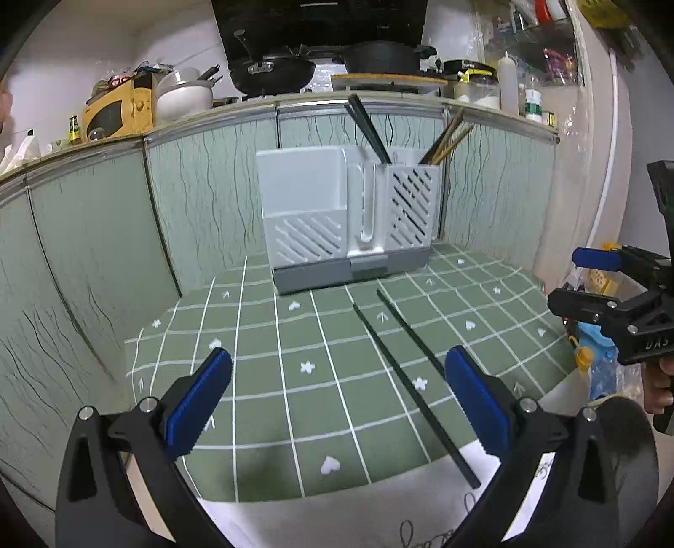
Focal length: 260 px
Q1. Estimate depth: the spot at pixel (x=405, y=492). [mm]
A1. Roughly 132 millimeters.

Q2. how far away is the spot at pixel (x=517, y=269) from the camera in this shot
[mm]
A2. Roughly 371 millimeters from the viewpoint.

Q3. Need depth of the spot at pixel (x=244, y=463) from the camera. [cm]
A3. That's 15.1 centimeters.

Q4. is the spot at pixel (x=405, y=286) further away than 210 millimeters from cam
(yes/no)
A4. Yes.

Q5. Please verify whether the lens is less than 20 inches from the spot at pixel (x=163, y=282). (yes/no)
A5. No.

